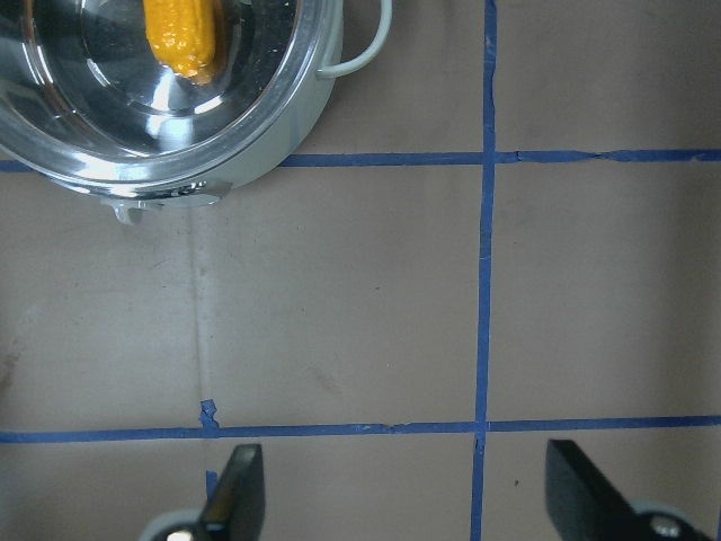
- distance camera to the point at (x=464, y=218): 44 cm
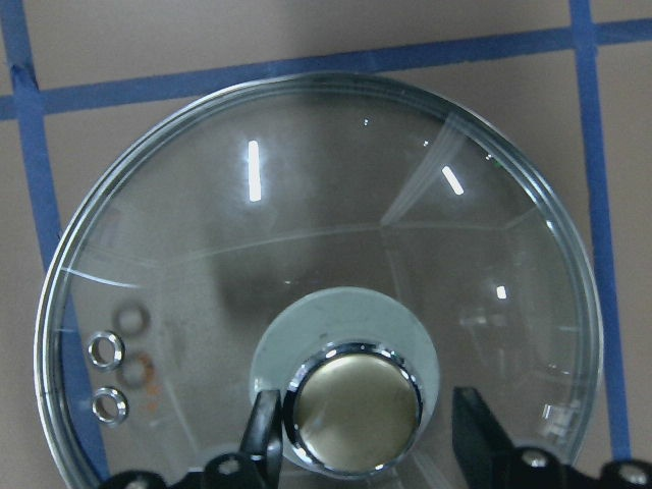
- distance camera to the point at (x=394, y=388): 15 cm
